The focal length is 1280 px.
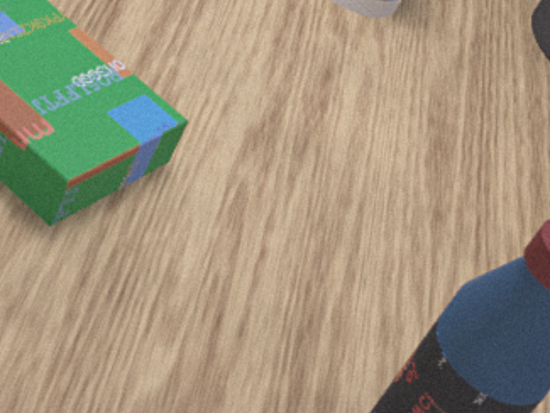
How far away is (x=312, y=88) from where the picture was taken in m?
0.78

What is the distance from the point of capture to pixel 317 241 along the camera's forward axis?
681 millimetres

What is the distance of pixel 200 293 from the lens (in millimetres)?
618

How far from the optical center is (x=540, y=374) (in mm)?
498

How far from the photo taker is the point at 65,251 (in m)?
0.60

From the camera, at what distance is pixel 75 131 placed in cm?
61.5

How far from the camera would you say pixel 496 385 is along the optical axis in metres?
0.50
